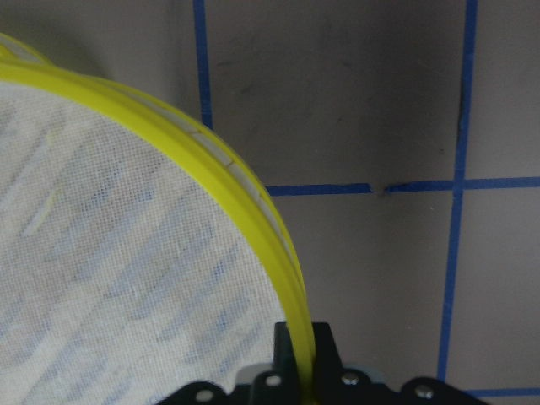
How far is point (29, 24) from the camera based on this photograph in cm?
34.7

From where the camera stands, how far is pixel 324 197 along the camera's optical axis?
381 mm

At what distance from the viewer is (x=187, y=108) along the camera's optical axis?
363mm

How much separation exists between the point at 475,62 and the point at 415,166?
105 millimetres

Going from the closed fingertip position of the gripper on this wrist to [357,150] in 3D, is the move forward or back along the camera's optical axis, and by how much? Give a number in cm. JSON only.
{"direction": "forward", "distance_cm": 21.0}

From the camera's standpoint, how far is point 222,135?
36.8 centimetres

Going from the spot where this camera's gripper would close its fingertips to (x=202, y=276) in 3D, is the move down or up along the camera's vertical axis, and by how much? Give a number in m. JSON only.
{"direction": "up", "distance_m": 0.031}

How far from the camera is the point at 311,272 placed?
401 mm

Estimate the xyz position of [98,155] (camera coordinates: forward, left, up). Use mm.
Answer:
(143, 65, 16)

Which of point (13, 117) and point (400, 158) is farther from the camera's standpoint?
point (400, 158)

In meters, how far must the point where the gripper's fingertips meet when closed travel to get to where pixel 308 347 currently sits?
0.03

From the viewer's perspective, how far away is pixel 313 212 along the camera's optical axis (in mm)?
385

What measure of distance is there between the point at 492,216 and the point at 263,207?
338 millimetres

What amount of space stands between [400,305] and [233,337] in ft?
0.99

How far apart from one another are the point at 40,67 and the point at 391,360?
1.405 ft

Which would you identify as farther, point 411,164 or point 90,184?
point 411,164

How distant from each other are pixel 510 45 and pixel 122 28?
13.60 inches

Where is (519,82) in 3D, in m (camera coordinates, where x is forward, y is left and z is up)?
(0.352, -0.222, 0.107)

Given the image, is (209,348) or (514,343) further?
(514,343)

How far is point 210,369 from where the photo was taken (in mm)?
154

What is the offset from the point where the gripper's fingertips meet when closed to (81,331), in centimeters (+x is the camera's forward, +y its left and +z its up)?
(0.1, 9.1, 0.6)

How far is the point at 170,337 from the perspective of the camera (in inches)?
6.15

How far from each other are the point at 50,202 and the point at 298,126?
25.0cm

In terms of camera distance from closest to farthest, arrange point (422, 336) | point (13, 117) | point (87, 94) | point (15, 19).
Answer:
1. point (87, 94)
2. point (13, 117)
3. point (15, 19)
4. point (422, 336)

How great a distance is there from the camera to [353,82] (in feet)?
1.16

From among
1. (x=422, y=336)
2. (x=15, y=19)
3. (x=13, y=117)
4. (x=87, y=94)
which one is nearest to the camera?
(x=87, y=94)

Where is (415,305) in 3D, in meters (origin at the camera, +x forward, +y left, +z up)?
(0.408, -0.147, -0.111)
